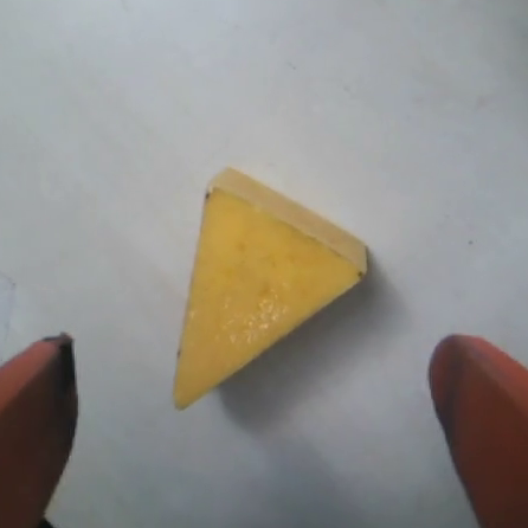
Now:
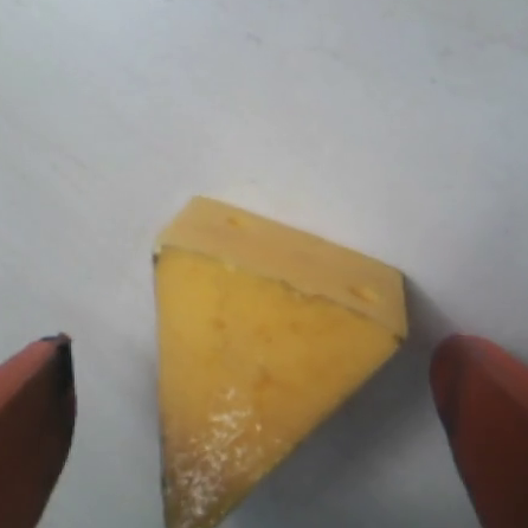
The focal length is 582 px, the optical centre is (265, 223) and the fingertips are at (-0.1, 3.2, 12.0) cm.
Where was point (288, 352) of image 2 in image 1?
[285, 273]
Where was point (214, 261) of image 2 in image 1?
[247, 204]
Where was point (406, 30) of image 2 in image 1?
[395, 80]
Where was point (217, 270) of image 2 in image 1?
[247, 210]
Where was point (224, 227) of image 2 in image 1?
[250, 188]
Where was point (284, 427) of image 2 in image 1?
[273, 325]
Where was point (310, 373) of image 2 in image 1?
[297, 290]
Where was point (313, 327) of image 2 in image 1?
[304, 259]
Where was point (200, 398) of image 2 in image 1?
[218, 296]
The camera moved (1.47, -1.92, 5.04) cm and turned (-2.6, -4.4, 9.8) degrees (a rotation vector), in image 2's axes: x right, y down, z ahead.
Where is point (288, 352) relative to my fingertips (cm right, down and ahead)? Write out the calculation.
Match in image 1: (285, 273)
Lens distortion: small
With the camera's turn undone = (285, 273) rotated by (2.6, 4.4, -9.8) degrees = (336, 239)
Disparity in y = 239 - 352 = -113 px
Pixels from centre = 239 - 223 = 16 px
Depth = (focal length * move down - pixels from centre * move ahead) / disparity = (582 * (-1.92) - 16 * 5.04) / (-113) = (-1117.44 - 80.64) / (-113) = -1198.08 / (-113) = 10.6 cm
Right of the camera = (x - centre x) * depth / focal length = (288 - 265) * 10.6 / 582 = 0.4 cm
Down from the camera = (y - centre y) * depth / focal length = (352 - 223) * 10.6 / 582 = 2.3 cm
Offset = (right, down, depth) - fingertips = (0.4, 2.3, 10.6) - (-0.1, 3.2, 12.0) = (0.5, -0.9, -1.4) cm
Is that point where the fingertips would close? maybe
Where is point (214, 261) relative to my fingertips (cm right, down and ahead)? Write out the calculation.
Match in image 1: (247, 204)
Lens distortion: small
With the camera's turn undone = (247, 204) rotated by (2.6, 4.4, -9.8) degrees = (286, 177)
Disparity in y = 177 - 261 = -84 px
Pixels from centre = 177 - 223 = -46 px
Depth = (focal length * move down - pixels from centre * move ahead) / disparity = (582 * (-1.92) - (-46) * 5.04) / (-84) = (-1117.44 - (-231.84)) / (-84) = -885.6 / (-84) = 10.5 cm
Right of the camera = (x - centre x) * depth / focal length = (214 - 265) * 10.5 / 582 = -0.9 cm
Down from the camera = (y - centre y) * depth / focal length = (261 - 223) * 10.5 / 582 = 0.7 cm
Offset = (right, down, depth) - fingertips = (-0.9, 0.7, 10.5) - (-0.1, 3.2, 12.0) = (-0.8, -2.5, -1.5) cm
Is that point where the fingertips would close? no
